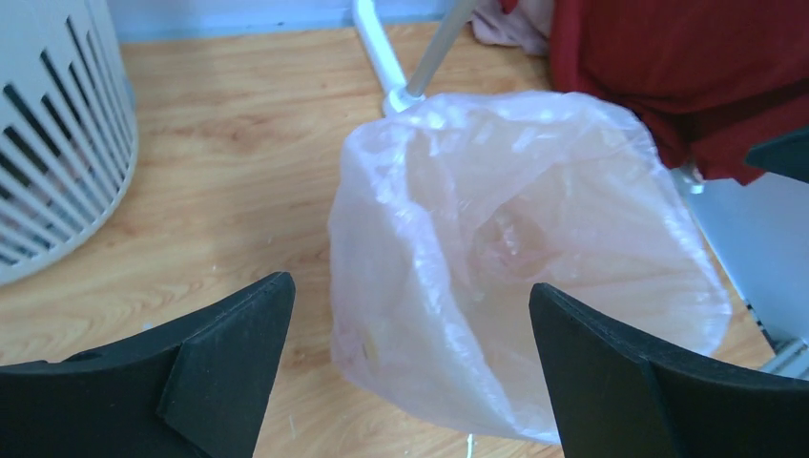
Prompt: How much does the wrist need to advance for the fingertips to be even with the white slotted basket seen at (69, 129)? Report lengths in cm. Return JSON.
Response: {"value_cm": 14.8}

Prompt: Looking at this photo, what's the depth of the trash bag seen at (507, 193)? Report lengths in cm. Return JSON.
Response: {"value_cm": 34.8}

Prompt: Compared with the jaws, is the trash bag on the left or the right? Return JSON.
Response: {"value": "right"}

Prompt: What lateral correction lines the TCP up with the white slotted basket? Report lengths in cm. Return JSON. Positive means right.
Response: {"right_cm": -23.8}

